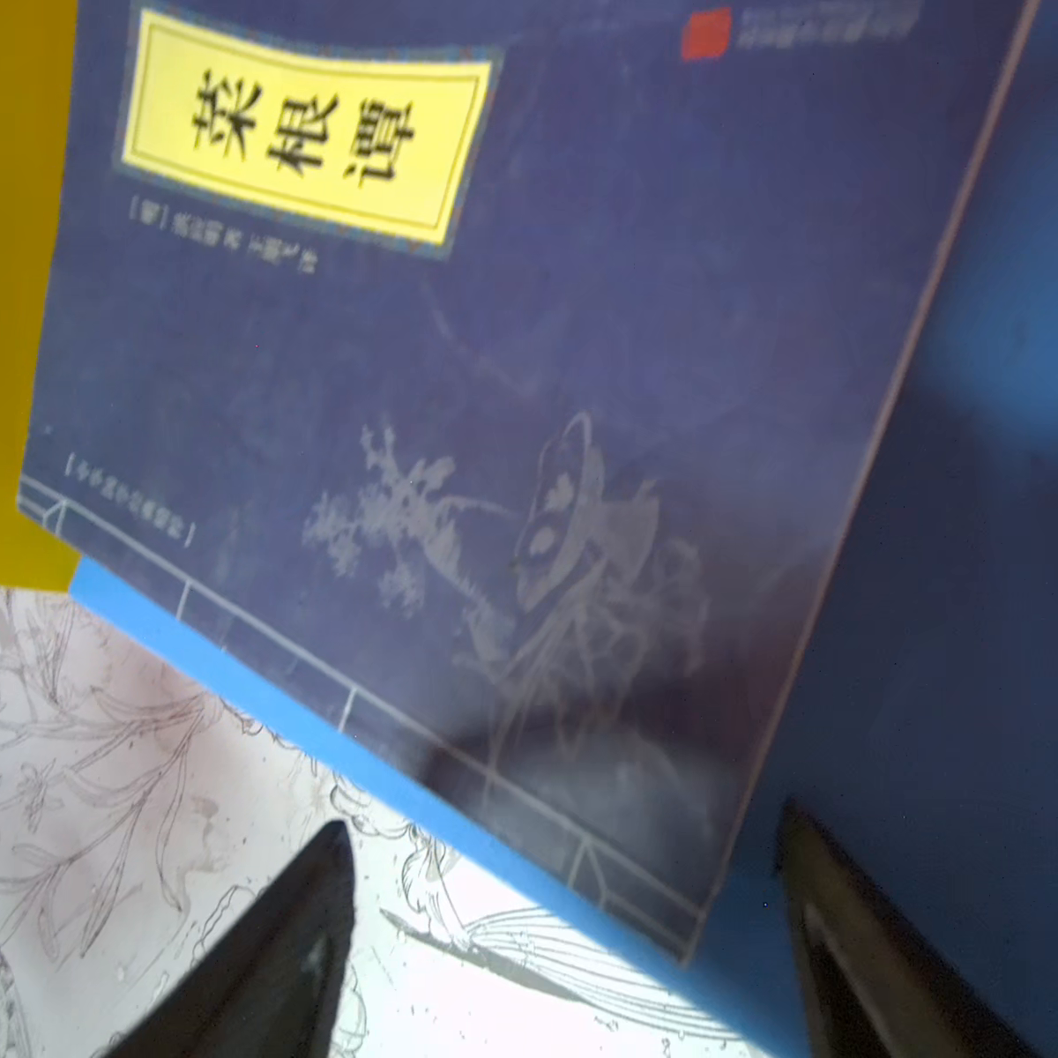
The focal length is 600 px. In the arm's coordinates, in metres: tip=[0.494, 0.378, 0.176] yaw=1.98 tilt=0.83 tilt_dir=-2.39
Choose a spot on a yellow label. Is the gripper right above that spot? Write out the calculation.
Yellow label: at (341, 141)
Where the gripper would land: (573, 844)
Offset right in the image: about -0.033 m
Offset up in the image: about 0.119 m
Image right, in the arm's axes = (cos(yaw), sin(yaw)) = (cos(1.98), sin(1.98)) = (-0.398, 0.917)
Image up, in the arm's axes = (-sin(yaw), cos(yaw)) = (-0.917, -0.398)
Move = offset right * image right + offset up * image up = -0.033 * (-0.398, 0.917) + 0.119 * (-0.917, -0.398) = (-0.096, -0.078) m
New position = tip + move = (0.494, 0.378) + (-0.096, -0.078) = (0.398, 0.300) m
Distance to move = sqrt((-0.096)^2 + (-0.078)^2) = 0.124 m
Lined up (within 0.02 m)? 0.124 >= 0.02, so no
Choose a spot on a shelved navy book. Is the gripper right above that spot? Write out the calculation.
Shelved navy book: at (494, 277)
Where the gripper would land: (573, 844)
Offset right in the image: about -0.003 m
Offset up in the image: about 0.088 m
Image right, in the arm's axes = (cos(yaw), sin(yaw)) = (cos(1.98), sin(1.98)) = (-0.398, 0.917)
Image up, in the arm's axes = (-sin(yaw), cos(yaw)) = (-0.917, -0.398)
Move = offset right * image right + offset up * image up = -0.003 * (-0.398, 0.917) + 0.088 * (-0.917, -0.398) = (-0.080, -0.038) m
New position = tip + move = (0.494, 0.378) + (-0.080, -0.038) = (0.414, 0.340) m
Distance to move = sqrt((-0.080)^2 + (-0.038)^2) = 0.089 m
Lined up (within 0.02 m)? 0.089 >= 0.02, so no
